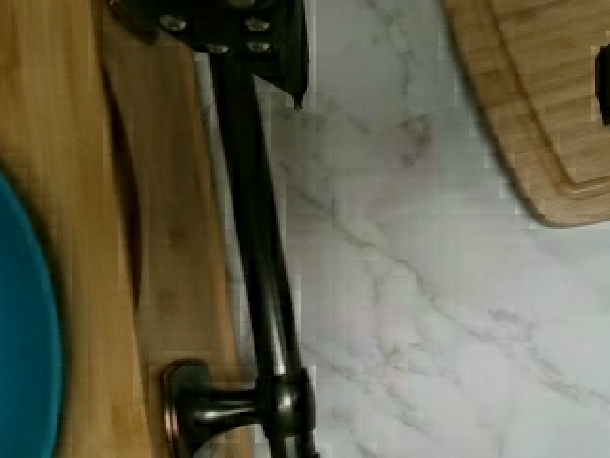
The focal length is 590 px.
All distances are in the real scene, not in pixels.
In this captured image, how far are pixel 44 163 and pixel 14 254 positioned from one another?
0.140 ft

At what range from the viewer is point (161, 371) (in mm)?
268

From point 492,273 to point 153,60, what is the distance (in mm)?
229

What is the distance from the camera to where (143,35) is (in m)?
0.32

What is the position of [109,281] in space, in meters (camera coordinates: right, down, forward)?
(-0.082, 0.022, 0.252)

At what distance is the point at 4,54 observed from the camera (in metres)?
0.27

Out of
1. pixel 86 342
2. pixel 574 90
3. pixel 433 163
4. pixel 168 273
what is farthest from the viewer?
pixel 433 163

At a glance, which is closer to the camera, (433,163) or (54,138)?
(54,138)

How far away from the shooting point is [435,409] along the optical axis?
0.35 metres

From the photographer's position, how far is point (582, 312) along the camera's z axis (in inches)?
13.12

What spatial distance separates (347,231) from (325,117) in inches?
2.94

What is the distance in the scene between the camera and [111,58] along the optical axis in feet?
0.91

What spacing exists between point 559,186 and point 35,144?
0.878ft

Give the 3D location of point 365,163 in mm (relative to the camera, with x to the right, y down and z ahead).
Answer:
(38, -41, 366)

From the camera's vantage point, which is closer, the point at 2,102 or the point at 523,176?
the point at 2,102

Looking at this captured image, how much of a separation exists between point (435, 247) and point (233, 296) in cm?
13.1

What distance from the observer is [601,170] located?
320 mm

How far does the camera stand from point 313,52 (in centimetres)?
37.8

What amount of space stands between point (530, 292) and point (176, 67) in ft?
0.82

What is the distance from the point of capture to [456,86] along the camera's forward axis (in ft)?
1.17

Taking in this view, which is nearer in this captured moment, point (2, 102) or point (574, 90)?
point (2, 102)

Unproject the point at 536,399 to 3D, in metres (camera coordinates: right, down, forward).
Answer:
(0.134, 0.098, 0.336)

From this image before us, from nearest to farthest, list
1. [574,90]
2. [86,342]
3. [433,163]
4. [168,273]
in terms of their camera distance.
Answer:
[86,342]
[168,273]
[574,90]
[433,163]
